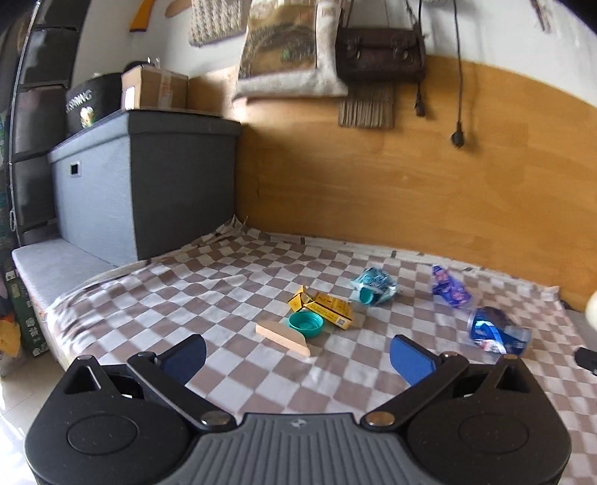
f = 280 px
<question>Please tell me the depth of the teal wrapper located at (x=374, y=285) as seen from the camera. Measure in inches. Round it.</question>
<answer>18 inches</answer>
<question>Please tell me the depth of the wooden headboard panel located at (x=410, y=186) as seen from the camera. Measure in inches. Round it.</question>
<answer>23 inches</answer>
<question>Please tell me the depth of the teal lid located at (x=306, y=324) as seen from the camera. Measure in inches. Round it.</question>
<answer>16 inches</answer>
<question>Please tell me the depth of the torn yellow carton located at (x=324, y=305) as seen from the camera. Measure in inches. Round it.</question>
<answer>16 inches</answer>
<question>Please tell me the depth of the cardboard box located at (x=155, y=87) as seen from the camera. Measure in inches. Round it.</question>
<answer>25 inches</answer>
<question>Please tell me the depth of the grey storage box located at (x=141, y=186) as seen from the camera. Measure in inches. Round it.</question>
<answer>20 inches</answer>
